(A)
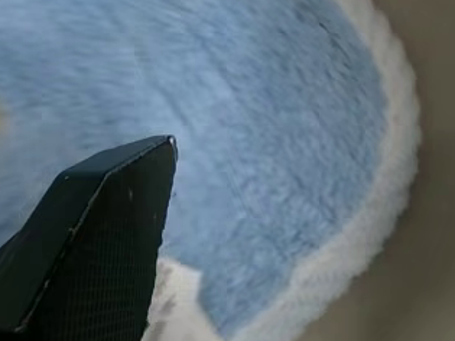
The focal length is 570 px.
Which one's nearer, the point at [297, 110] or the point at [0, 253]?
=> point at [0, 253]
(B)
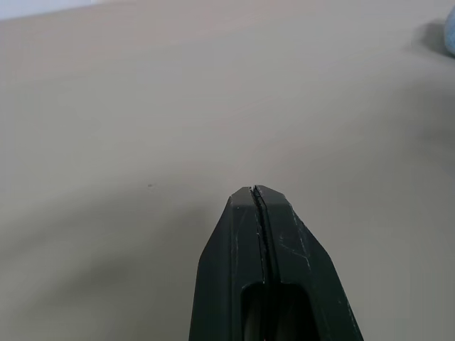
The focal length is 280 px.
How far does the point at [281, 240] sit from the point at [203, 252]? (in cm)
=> 1.9
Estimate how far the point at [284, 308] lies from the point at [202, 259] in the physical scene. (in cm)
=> 2.1
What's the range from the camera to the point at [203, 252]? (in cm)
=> 6.6
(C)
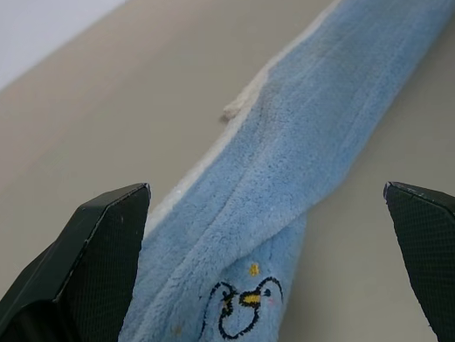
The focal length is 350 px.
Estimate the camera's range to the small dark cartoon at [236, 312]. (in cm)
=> 14.3
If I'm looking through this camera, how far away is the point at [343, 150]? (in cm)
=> 19.0
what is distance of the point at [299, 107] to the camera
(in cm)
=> 19.8
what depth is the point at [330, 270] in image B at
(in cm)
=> 6.2
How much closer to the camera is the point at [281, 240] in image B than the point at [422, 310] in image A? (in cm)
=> 5.4
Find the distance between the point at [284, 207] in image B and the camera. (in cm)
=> 7.5
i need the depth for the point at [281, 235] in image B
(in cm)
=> 6.6
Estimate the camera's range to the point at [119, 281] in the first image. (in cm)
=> 8.0
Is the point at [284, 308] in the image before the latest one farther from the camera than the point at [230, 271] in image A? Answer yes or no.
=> no
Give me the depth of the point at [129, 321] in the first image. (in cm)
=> 8.5
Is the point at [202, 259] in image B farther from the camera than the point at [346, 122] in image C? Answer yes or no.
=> no
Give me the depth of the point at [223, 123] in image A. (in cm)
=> 13.3
